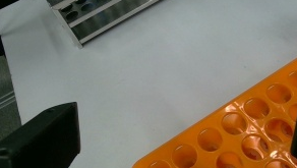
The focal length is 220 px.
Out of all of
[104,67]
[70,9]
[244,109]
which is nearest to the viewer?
[244,109]

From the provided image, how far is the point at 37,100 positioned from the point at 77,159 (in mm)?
110

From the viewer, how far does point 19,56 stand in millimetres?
361

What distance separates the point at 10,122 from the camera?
3.851 feet

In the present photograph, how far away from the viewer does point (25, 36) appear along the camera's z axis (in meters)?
0.39

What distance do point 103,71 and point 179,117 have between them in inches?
4.94

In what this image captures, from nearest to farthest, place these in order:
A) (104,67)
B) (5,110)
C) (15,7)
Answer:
(104,67) → (15,7) → (5,110)

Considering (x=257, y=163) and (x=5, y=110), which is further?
(x=5, y=110)

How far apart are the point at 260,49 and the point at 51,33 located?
1.053 feet

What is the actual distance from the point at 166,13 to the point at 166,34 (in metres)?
0.04

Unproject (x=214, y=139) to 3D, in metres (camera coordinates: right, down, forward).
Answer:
(0.051, 0.043, 0.165)

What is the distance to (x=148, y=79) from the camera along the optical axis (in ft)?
0.90

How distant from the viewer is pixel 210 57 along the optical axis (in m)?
0.27

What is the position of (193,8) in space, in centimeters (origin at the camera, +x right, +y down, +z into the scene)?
(6.8, -11.2, 33.0)

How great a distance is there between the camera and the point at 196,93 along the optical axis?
0.800ft

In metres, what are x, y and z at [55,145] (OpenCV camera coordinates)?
(-0.032, 0.021, 0.077)

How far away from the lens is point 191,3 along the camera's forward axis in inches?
13.31

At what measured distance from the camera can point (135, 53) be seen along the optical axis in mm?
304

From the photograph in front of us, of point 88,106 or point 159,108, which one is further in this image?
point 88,106

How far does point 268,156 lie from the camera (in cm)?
14.4

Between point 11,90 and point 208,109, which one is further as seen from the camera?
point 11,90

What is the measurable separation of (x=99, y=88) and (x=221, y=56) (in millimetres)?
156

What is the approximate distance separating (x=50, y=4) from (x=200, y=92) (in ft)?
0.70
